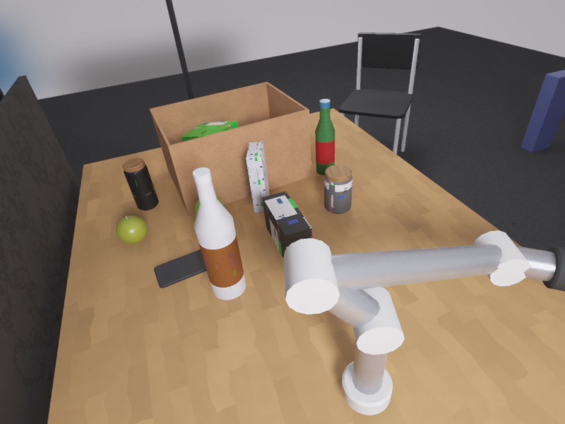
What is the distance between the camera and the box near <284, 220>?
Approximately 84.5cm.
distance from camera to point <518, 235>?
Approximately 205.7cm.
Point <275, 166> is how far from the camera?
Approximately 109.4cm.
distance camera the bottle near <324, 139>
Approximately 109.4cm.
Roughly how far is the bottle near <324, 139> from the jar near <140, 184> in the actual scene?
Approximately 54.3cm.
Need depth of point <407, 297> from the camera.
Approximately 76.9cm.
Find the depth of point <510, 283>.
Approximately 59.0cm.
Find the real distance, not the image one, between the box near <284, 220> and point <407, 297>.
Approximately 31.0cm.
